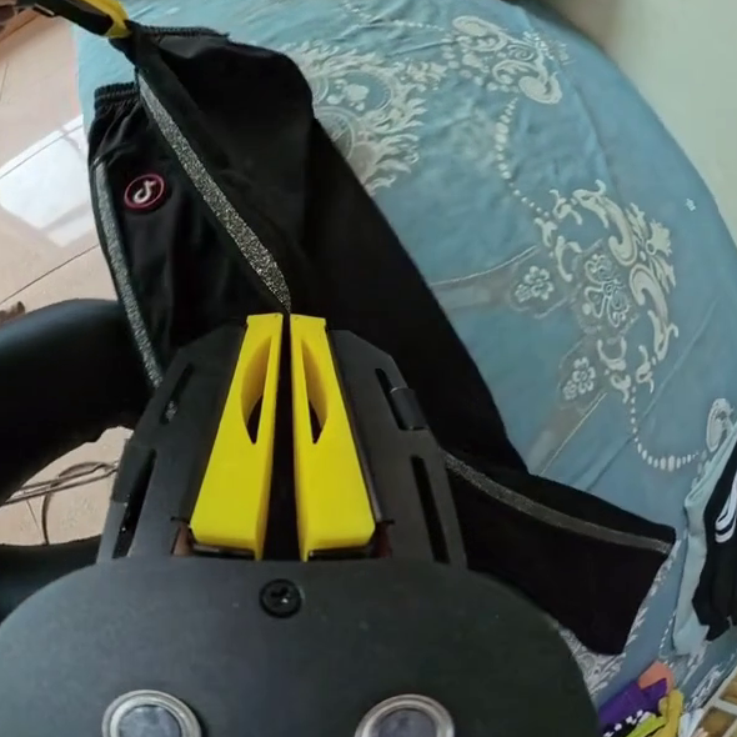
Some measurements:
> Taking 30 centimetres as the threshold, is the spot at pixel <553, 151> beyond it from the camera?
Yes
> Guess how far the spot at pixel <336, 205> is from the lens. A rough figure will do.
38 centimetres
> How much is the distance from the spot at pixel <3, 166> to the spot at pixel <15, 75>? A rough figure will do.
97 centimetres
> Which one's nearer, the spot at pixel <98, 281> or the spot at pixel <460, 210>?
The spot at pixel <460, 210>
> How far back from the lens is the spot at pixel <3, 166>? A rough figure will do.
89 centimetres
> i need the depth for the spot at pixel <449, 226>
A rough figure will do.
44 centimetres
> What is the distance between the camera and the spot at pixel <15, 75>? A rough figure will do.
92 centimetres
